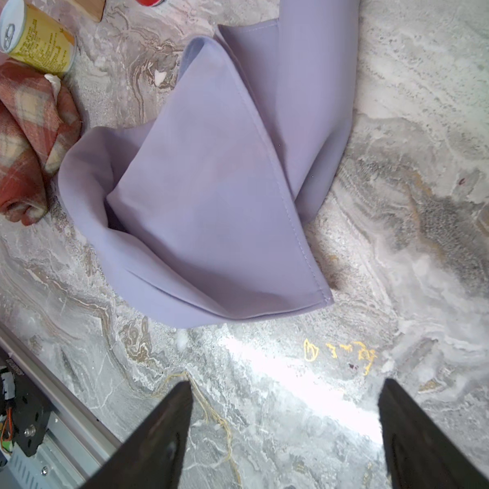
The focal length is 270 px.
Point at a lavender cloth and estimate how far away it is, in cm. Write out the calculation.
Position in the image: (190, 194)
Edge pixels: (198, 325), (211, 38)
Span in pixels = sqrt((211 - 198)^2 + (325 - 38)^2) = 287 px
True span ≈ 25.3 cm
Depth = focal length * true span / span in pixels = 270 * 25.3 / 287 = 23.8 cm
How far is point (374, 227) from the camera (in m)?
0.221
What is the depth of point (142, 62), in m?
0.355
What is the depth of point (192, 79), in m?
0.271
